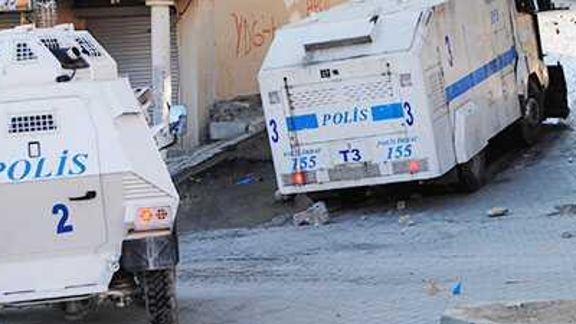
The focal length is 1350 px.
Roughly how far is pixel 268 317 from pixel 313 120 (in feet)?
23.1

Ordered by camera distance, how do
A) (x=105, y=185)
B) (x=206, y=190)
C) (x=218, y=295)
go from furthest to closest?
(x=206, y=190), (x=218, y=295), (x=105, y=185)

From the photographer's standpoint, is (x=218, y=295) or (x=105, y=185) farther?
(x=218, y=295)

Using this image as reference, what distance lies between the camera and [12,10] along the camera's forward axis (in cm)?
2528

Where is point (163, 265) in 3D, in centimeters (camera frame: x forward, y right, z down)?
(993, -91, 76)

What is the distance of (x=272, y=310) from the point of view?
464 inches

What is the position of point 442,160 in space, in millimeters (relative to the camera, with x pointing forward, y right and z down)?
(18041, 2071, -19)

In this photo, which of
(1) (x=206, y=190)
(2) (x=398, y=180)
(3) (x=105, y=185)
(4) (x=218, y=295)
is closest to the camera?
(3) (x=105, y=185)

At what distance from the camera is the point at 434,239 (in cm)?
1673

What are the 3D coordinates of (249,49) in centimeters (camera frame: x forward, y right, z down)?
(2771, -78, -231)

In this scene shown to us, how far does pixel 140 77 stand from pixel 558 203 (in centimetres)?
1130

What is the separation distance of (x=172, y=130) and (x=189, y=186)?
39.2 feet

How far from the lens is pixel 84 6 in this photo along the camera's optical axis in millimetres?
26829

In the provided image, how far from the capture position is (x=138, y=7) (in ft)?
87.3

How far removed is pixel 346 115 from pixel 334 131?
0.95 ft

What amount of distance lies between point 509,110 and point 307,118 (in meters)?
4.33

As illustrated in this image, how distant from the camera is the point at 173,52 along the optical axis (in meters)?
26.4

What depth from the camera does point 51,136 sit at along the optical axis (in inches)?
392

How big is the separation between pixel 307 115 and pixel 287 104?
0.33 metres

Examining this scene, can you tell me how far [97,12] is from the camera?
2689 cm

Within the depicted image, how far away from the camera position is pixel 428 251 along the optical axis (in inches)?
622

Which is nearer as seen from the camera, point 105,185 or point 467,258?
point 105,185

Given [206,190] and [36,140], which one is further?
[206,190]
